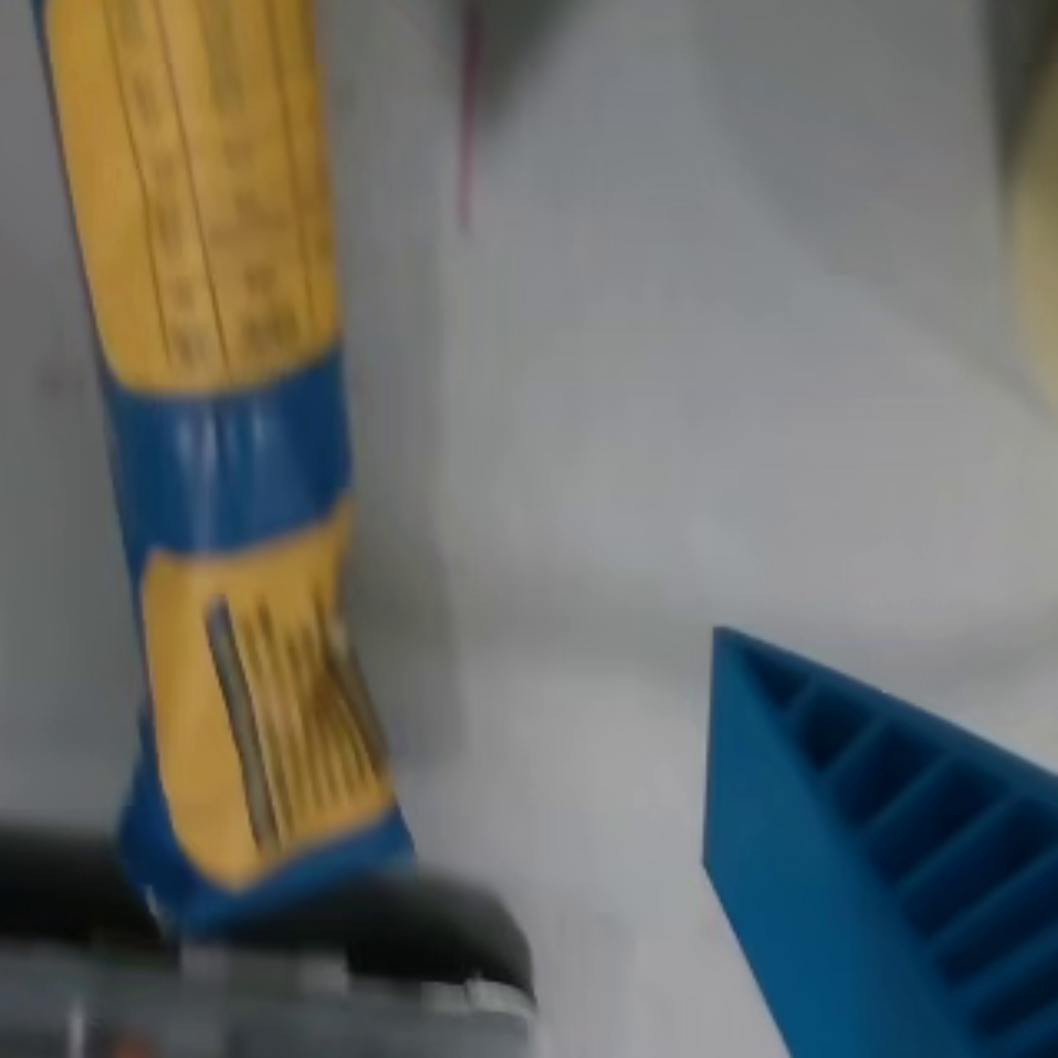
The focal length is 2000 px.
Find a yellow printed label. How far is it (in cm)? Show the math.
Location: (187, 74)
Opposite edges: (67, 178), (324, 146)
Apparent size = √((324 - 67)² + (178 - 146)²) = 259 px
Actual size ≈ 3.1 cm
Distance = focal length · actual size / apparent size = 2000 · 3.1 / 259 = 23.9 cm
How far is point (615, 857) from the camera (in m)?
0.31
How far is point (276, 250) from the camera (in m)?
0.24
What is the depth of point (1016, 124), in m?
0.27
